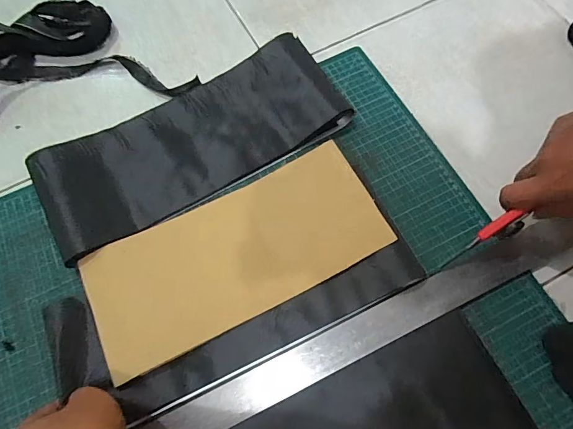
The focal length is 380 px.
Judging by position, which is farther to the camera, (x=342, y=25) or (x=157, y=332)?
(x=342, y=25)

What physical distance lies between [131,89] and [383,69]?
0.341 metres

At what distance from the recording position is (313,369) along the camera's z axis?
1.231 feet

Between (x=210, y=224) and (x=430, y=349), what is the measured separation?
0.268 meters

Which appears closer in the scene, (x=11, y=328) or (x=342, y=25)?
(x=11, y=328)

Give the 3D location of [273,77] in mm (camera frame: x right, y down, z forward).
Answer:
(-17, -177, 486)

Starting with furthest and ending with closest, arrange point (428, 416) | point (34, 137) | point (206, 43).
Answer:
1. point (206, 43)
2. point (34, 137)
3. point (428, 416)

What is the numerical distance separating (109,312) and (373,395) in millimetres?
278

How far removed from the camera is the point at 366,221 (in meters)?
0.415

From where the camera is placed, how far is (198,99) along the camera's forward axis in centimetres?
48.4

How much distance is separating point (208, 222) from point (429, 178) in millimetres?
267

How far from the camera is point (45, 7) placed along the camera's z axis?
51.9cm

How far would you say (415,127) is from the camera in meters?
0.479

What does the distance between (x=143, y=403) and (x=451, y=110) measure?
49.3 centimetres

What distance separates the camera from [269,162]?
1.513 feet

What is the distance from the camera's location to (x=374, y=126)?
18.94 inches

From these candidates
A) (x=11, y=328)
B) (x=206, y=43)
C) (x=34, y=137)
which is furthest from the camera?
(x=206, y=43)

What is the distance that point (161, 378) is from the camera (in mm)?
373

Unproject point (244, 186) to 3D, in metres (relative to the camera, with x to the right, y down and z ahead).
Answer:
(-0.051, -0.033, 0.451)

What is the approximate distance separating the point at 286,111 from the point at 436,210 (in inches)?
8.63

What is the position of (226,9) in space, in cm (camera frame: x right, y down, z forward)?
(-9.0, -30.5, 56.1)

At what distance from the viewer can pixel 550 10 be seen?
1.796 feet

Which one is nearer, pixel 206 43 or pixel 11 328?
pixel 11 328
